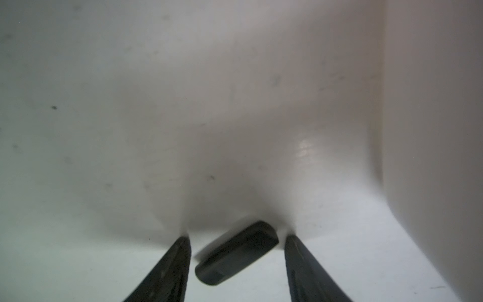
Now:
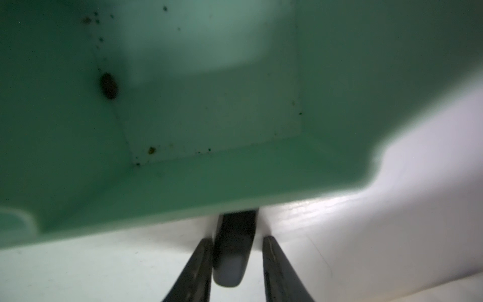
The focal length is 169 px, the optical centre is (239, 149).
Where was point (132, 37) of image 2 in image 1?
out of view
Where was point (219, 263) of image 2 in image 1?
moved
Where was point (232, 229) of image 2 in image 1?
moved
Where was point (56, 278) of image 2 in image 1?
out of view
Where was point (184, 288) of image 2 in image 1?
on the gripper
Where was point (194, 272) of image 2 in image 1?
on the gripper
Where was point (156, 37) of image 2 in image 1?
out of view
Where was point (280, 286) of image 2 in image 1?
on the gripper
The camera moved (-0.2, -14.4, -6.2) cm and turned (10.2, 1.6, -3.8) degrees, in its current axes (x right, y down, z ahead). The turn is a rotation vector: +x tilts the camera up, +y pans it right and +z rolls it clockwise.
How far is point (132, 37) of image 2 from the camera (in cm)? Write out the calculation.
In image 1: out of view, so can't triangulate
Estimated depth ≈ 6.1 cm
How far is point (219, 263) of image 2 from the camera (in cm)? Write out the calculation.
In image 1: it moved, so can't triangulate
Estimated depth ≈ 8.3 cm
